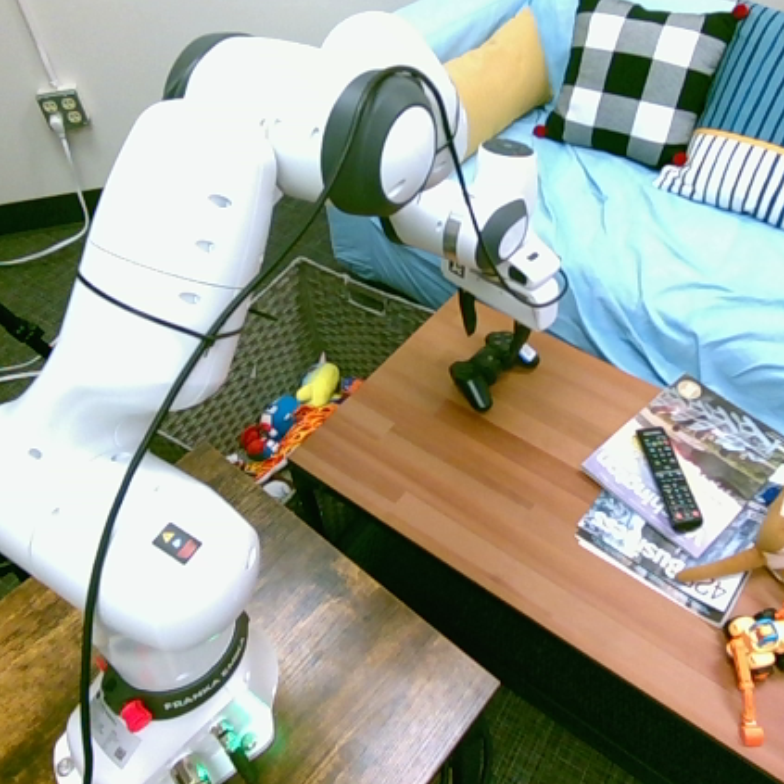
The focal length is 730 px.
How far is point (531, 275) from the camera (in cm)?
97.5
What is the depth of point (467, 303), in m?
1.131
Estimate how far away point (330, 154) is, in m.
0.487
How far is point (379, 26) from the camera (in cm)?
57.7
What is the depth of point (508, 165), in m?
0.897
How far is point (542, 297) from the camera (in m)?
0.993
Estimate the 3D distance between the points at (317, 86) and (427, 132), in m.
0.080
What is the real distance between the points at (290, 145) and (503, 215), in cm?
41.4
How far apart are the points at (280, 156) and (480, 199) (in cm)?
40.7
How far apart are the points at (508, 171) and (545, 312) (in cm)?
21.1
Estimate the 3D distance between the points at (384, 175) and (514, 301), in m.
0.566
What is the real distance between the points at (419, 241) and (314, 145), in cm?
42.8
